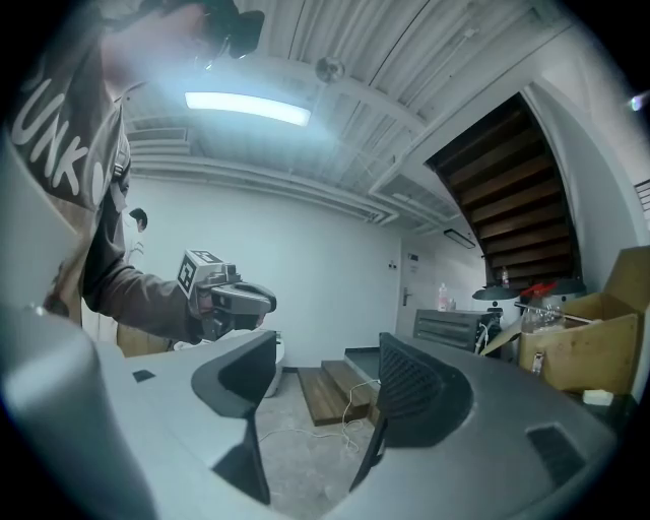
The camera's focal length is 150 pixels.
- How far off is the surface at 443,341 from whoever took this picture?
- The depth is 0.8 m.
- Tell me the distance from the viewpoint to the surface at 256,160.
- Its depth is about 2.0 m.
- Does the surface at 254,211 appear closer to the camera than the surface at 236,163 in this picture?
- no
- Does the gap between the lens and the surface at 311,198 exceed 1 m?
- yes
